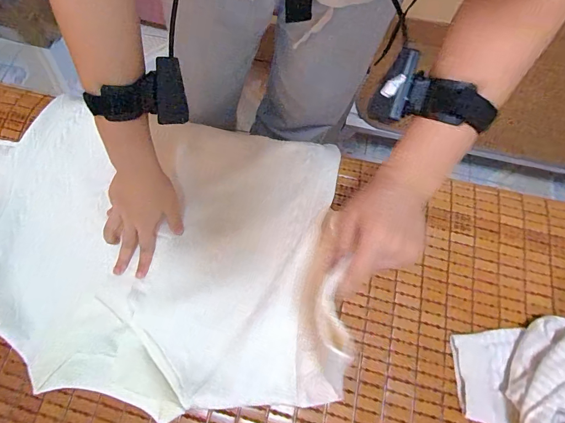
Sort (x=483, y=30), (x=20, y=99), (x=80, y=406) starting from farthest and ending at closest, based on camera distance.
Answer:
(x=20, y=99) > (x=80, y=406) > (x=483, y=30)

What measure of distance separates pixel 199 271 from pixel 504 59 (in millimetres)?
398

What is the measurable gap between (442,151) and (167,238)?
343 millimetres

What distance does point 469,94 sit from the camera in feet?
1.033

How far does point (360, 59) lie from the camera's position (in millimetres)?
545

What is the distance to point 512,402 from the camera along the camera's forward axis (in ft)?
1.504

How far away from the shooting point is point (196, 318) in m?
0.471

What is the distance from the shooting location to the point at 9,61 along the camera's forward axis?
1.117 metres

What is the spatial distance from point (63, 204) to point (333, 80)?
450 mm

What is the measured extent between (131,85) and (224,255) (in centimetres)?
24.9

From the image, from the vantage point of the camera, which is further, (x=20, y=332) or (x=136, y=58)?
(x=20, y=332)

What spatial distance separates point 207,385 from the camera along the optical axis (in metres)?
0.442

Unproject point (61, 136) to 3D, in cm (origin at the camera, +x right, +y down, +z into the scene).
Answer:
(-33.6, -11.3, 51.8)

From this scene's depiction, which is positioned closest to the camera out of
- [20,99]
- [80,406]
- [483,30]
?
[483,30]

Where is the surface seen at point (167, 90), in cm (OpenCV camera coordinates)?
(-12.3, -12.9, 37.0)

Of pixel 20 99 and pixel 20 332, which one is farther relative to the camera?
pixel 20 99

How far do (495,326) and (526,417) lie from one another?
9.9cm

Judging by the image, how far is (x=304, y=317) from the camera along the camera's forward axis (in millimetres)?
450

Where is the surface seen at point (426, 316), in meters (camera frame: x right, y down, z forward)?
(0.175, 0.128, 0.498)

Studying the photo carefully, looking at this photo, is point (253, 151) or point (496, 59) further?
point (253, 151)

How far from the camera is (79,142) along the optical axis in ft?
1.737

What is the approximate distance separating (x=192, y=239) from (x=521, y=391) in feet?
1.357

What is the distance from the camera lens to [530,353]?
1.584 ft
